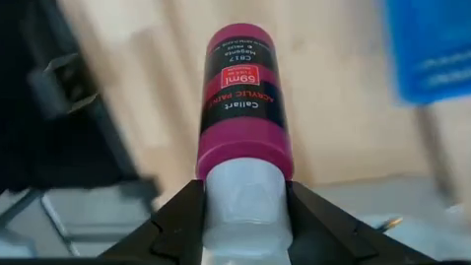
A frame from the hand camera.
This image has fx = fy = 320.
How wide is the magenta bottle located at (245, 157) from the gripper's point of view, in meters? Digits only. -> 0.030
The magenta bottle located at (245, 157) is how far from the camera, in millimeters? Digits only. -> 101
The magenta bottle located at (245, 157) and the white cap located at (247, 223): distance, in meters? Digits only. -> 0.022
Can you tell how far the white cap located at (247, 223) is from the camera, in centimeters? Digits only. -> 8.7
